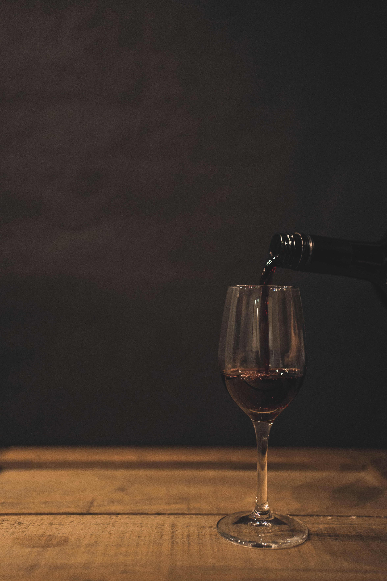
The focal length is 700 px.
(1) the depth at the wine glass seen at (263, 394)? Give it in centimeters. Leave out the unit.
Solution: 54
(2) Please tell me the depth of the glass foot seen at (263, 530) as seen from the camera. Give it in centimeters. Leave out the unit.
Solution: 53
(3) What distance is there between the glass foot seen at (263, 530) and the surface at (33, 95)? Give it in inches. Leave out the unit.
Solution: 20
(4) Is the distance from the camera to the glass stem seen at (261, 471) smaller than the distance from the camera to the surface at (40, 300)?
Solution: Yes
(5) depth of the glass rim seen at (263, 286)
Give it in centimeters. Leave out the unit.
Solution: 54
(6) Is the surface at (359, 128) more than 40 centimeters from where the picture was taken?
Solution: Yes
